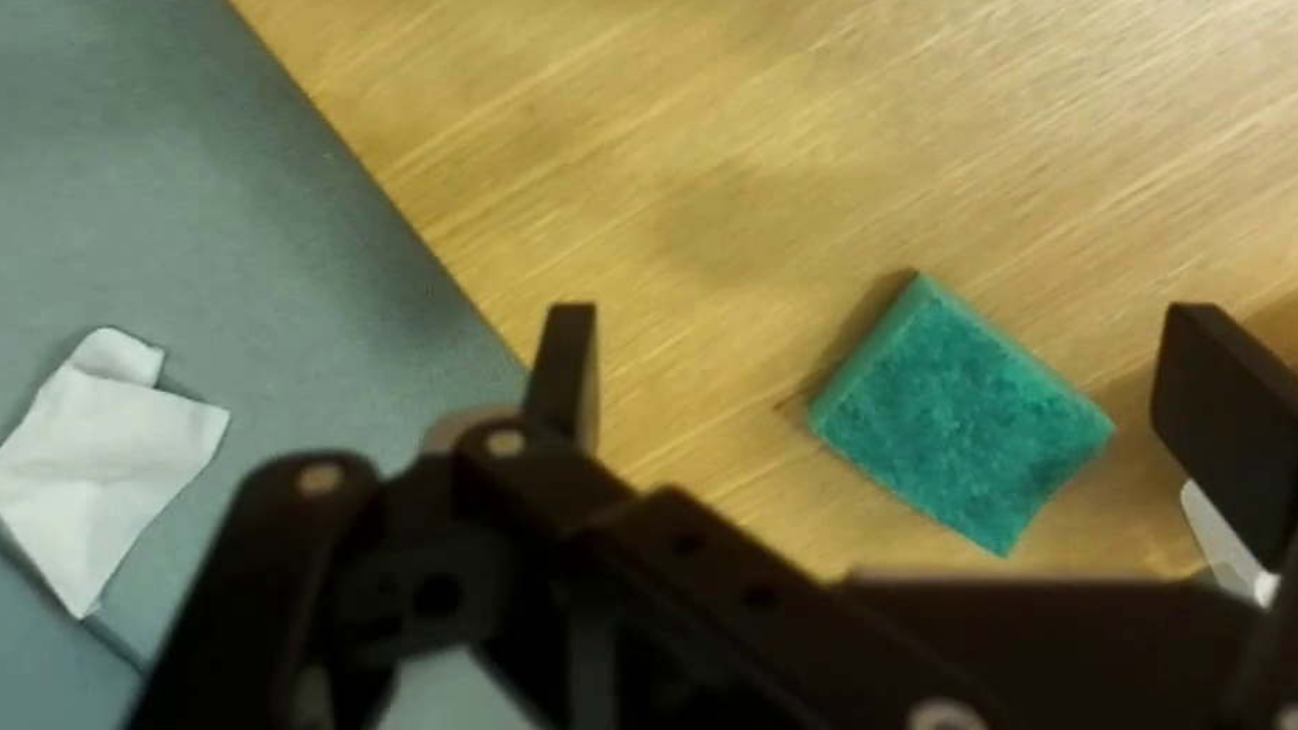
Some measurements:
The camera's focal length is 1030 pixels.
Q1. How wide do my fingers need to spread to hold the sponge? A rough figure will do.
A1. That'd be about 9 cm.

Q2. Give the depth of the tan wooden table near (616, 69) relative to the camera. A rough figure will do.
A2. Around 31 cm.

Q3. Camera distance of the sponge? A rough figure will do.
A3. I'd estimate 34 cm.

Q4. Planning a pinch grasp: is the white tissue narrower than the 4 cm finger gap? Return a boolean.
A4. False

Q5. Tell me how far into the scene the white tissue sits, measured from the camera. A rough figure will do.
A5. The depth is 63 cm.

